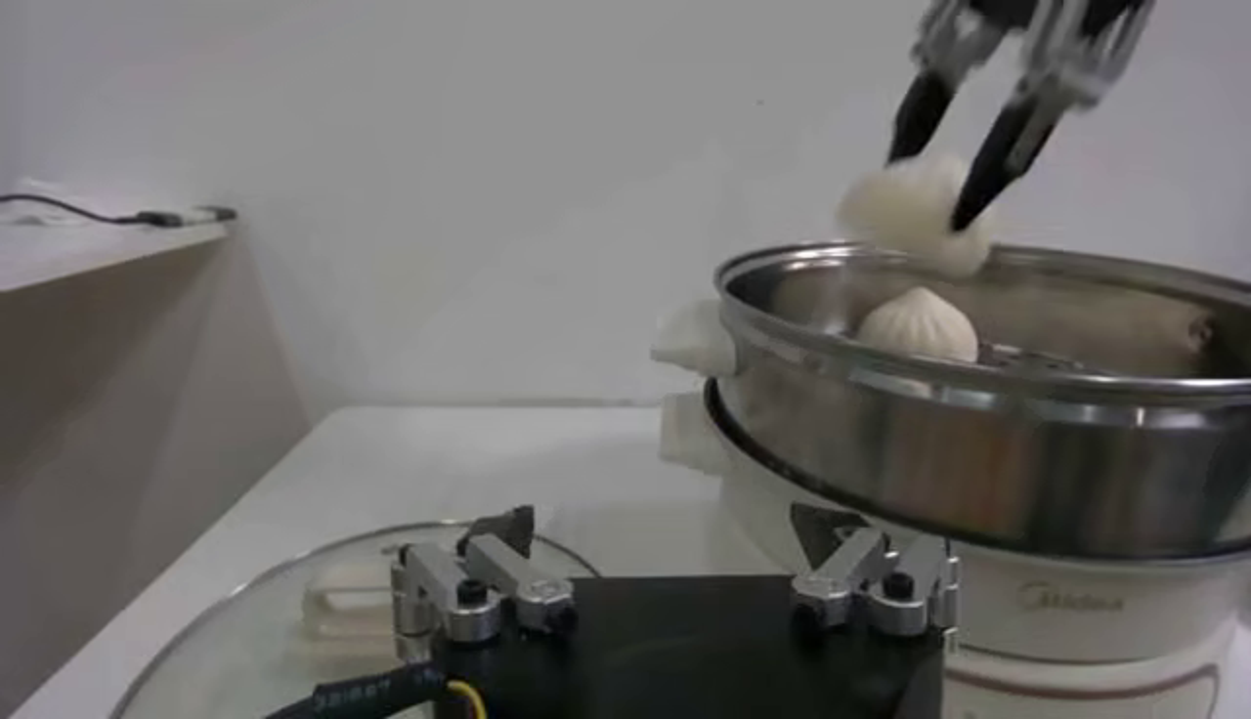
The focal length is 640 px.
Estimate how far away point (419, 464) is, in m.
0.606
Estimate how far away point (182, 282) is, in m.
0.697
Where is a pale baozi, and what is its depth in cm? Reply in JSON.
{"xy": [919, 325], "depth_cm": 41.1}
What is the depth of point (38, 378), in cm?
73.5
